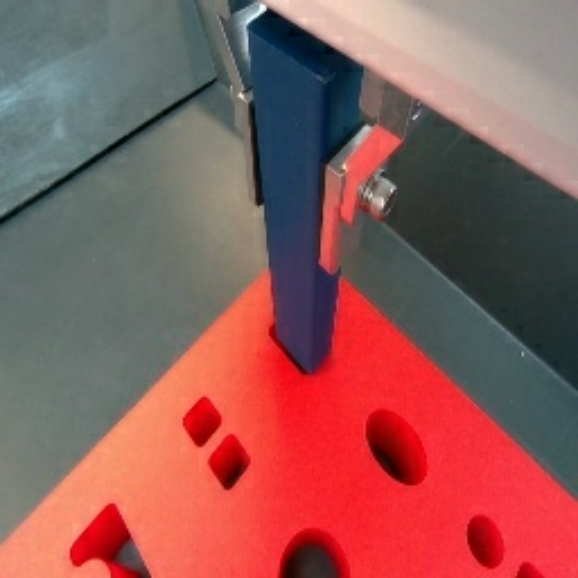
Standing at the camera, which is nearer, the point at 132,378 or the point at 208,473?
the point at 208,473

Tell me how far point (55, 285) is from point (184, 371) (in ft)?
0.569

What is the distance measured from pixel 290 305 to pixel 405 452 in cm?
10.3

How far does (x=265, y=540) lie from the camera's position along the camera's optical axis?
0.585ft

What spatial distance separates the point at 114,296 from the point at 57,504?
14.6 centimetres

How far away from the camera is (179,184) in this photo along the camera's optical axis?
36.6cm

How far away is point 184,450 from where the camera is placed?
0.654 ft

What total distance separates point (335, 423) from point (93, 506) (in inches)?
5.36

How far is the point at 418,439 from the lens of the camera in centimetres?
20.0

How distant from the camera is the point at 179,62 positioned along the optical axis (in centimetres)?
42.4

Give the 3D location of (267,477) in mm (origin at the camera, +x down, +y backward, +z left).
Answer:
(77, -192, 8)

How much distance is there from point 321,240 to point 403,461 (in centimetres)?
13.9

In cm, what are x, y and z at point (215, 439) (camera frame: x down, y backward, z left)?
(6.5, -20.2, 3.8)

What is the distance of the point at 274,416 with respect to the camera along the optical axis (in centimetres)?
20.7

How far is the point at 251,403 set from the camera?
211 mm

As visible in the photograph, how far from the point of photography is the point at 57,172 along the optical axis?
366 mm

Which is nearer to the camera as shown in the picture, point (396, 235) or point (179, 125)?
point (396, 235)

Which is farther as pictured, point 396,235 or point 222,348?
point 396,235

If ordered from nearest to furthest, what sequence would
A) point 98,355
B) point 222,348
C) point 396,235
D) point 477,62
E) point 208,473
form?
1. point 477,62
2. point 208,473
3. point 222,348
4. point 98,355
5. point 396,235

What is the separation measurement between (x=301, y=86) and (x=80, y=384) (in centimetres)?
25.4

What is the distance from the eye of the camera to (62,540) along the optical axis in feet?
0.591

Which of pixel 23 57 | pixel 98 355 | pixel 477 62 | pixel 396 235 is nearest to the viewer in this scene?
pixel 477 62

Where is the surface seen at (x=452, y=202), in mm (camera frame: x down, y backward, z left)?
(-52, -280, -136)
